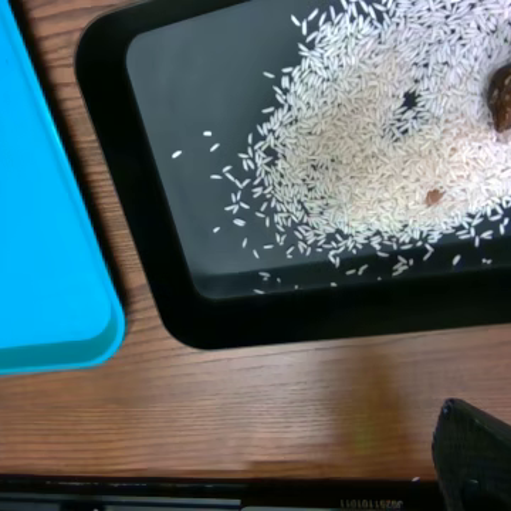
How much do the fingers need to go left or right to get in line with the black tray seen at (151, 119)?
1.4 in left
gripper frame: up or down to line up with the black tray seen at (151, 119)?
Up
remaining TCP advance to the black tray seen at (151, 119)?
About 7.6 in
